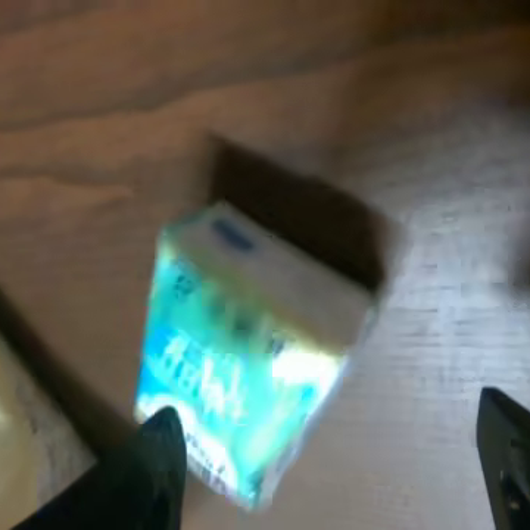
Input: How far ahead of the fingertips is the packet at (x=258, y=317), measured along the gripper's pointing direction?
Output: 0.7 in
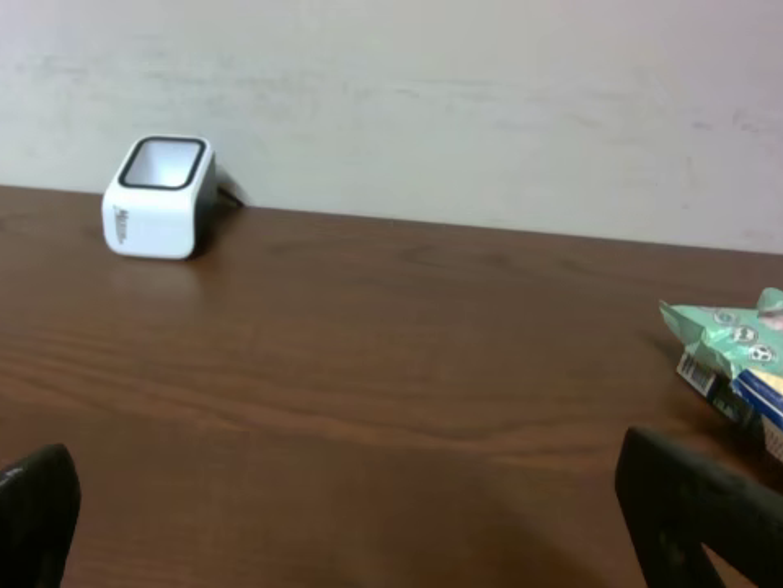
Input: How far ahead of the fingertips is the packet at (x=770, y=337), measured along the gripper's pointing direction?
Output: 9.0 in
